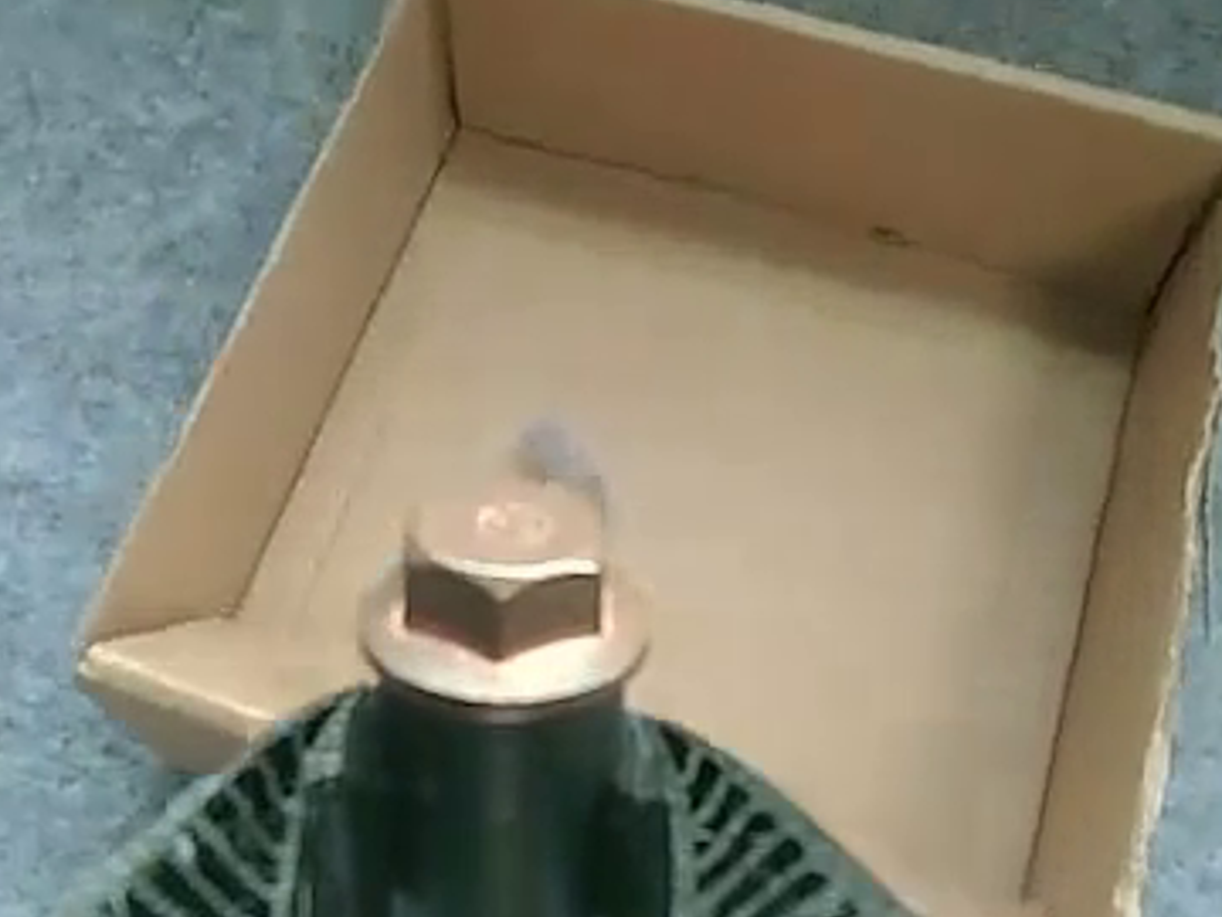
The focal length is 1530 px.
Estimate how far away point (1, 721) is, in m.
0.28
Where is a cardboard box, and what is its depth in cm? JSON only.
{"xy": [867, 303], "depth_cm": 30.8}
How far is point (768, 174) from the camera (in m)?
0.31
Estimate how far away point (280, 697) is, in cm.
23.3
